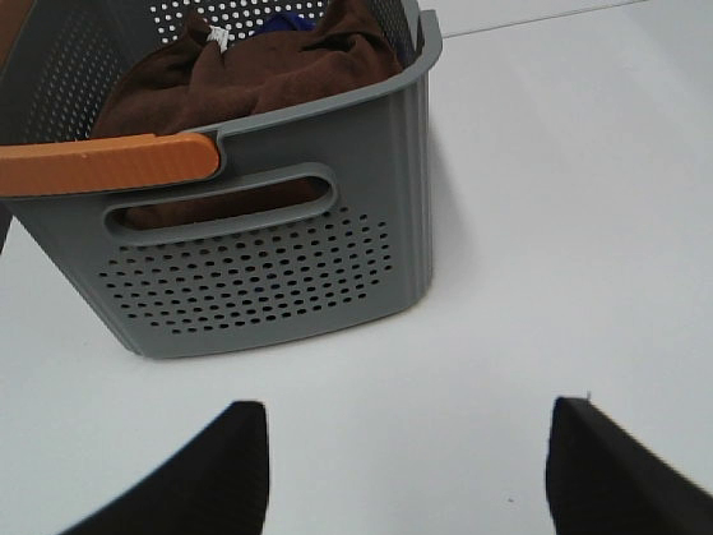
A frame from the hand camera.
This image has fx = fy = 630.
Teleop check — nudging the hand 200 millimetres forward, would it still be short of the dark brown towel at (242, 69)? Write 1 for yes and 0 for no.
=> 1
For a student exercise: find the displacement, in the gripper frame, from the fingertips to the orange handle at (107, 164). A rough figure will do. Write numbers in words.
=> One hundred thirty-six millimetres to the left, then seventeen millimetres up, then one hundred ninety-five millimetres forward
Is the fingertip distance to the grey perforated basket at (268, 262) shorter than 600 millimetres? Write 1 for yes and 0 for no.
=> 1
Does aligning the hand with the dark brown towel at (242, 69) involve moving right? Write 1 for yes and 0 for no.
=> 0
In its own camera frame, must the tool tip rise or drop to point straight at the dark brown towel at (242, 69)?
=> Up
